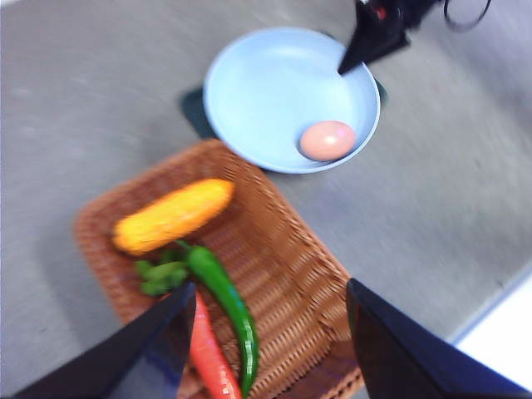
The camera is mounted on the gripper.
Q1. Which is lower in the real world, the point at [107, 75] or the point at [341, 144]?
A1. point at [107, 75]

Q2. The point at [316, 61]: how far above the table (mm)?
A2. 44

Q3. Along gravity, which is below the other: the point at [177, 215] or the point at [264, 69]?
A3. point at [264, 69]

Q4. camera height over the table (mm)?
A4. 428

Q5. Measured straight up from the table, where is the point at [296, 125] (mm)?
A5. 24

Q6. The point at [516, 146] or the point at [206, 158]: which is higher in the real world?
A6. point at [206, 158]

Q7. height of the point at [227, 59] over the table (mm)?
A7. 63

